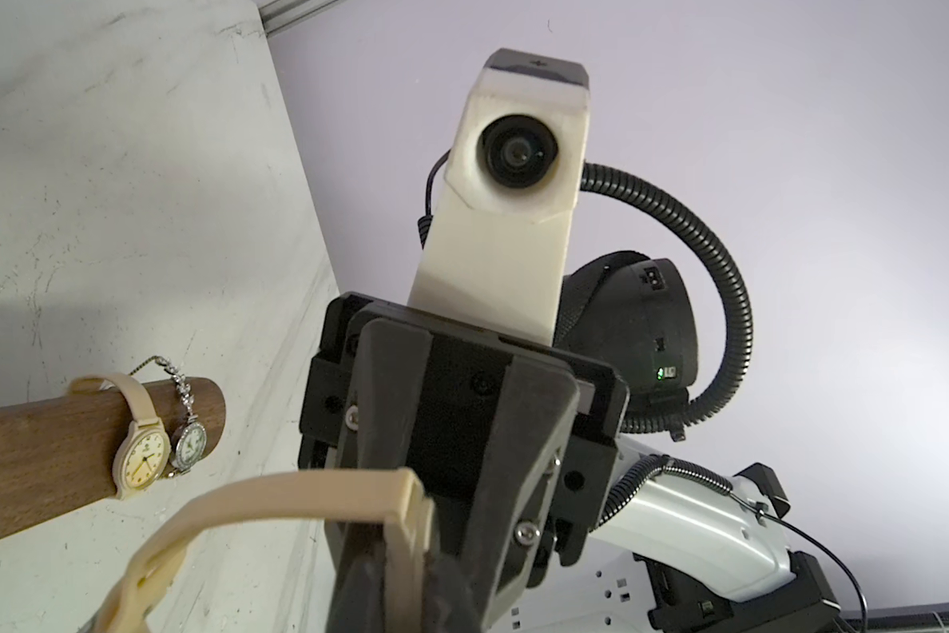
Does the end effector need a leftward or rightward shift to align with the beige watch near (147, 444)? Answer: Left
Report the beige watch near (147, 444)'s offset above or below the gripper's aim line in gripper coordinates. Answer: 112 mm down
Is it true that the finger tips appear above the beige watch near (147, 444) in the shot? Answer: No
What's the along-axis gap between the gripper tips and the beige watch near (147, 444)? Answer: 154 mm
